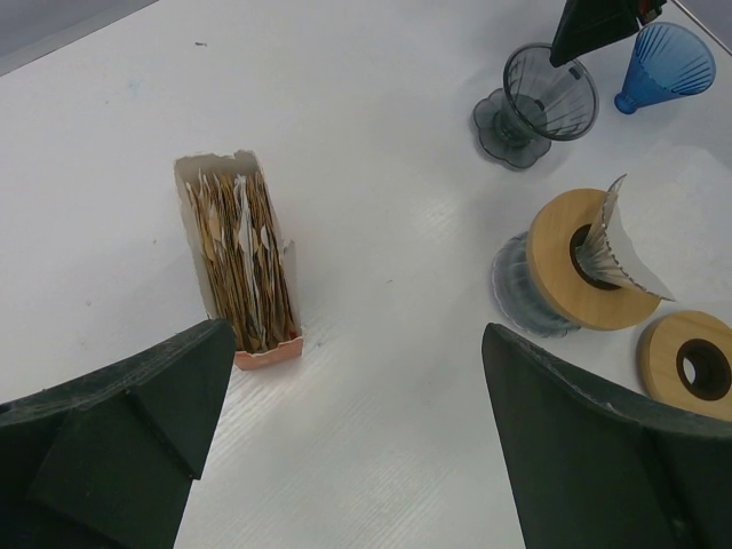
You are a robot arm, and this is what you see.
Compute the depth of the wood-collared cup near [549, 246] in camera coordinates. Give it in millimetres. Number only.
354
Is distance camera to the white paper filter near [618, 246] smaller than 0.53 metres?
Yes
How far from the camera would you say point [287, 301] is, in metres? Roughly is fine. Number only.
0.33
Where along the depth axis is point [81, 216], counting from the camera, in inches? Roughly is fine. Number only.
16
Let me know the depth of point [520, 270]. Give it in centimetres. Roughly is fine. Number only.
41
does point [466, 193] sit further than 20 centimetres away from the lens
Yes
